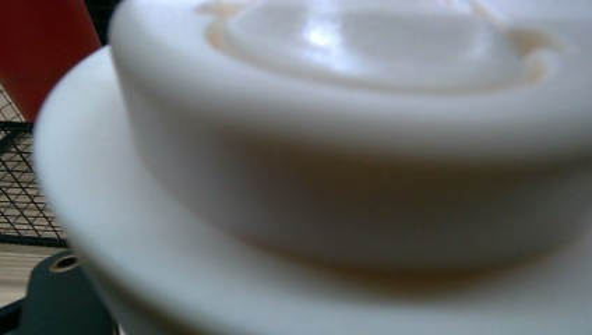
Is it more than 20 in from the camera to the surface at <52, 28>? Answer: no
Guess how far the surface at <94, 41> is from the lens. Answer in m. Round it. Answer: roughly 0.25 m
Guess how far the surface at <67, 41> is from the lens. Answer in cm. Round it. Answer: roughly 23 cm
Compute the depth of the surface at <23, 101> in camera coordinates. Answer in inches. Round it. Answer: roughly 9 in
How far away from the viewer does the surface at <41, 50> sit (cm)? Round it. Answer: roughly 22 cm
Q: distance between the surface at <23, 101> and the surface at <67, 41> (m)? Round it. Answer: roughly 0.06 m
